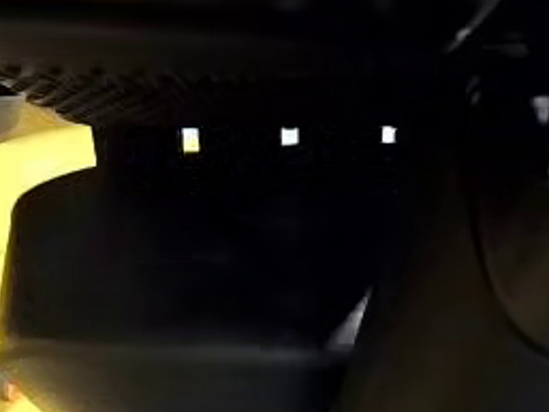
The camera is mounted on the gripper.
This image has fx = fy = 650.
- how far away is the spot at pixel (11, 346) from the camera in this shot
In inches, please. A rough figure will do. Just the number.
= 3
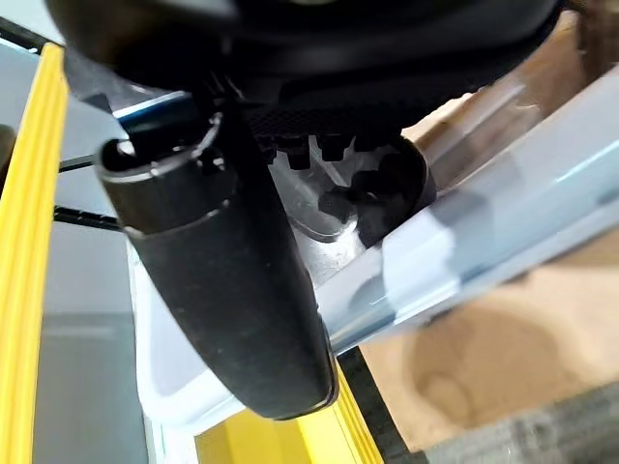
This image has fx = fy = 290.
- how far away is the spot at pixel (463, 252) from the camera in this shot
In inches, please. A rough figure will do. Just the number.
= 4
